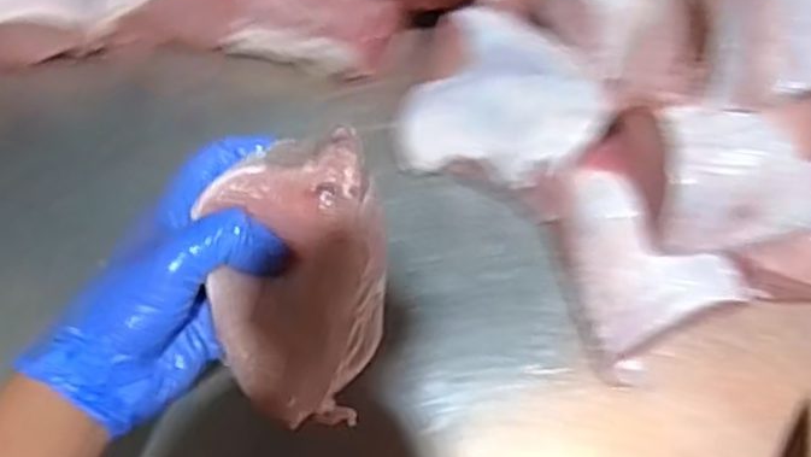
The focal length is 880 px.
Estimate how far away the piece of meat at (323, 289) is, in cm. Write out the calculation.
Edges: (275, 142), (327, 424)
Actual size: about 13.5 cm
Size in the image = sqrt((327 - 275)^2 + (424 - 142)^2) = 287 px
Distance = focal length * actual size / size in the image = 880 * 13.5 / 287 = 41.4 cm
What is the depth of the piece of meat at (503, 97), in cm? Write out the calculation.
Edges: (435, 33), (611, 115)
Actual size: about 14.9 cm
Size in the image = sqrt((611 - 435)^2 + (115 - 33)^2) = 194 px
Distance = focal length * actual size / size in the image = 880 * 14.9 / 194 = 67.6 cm
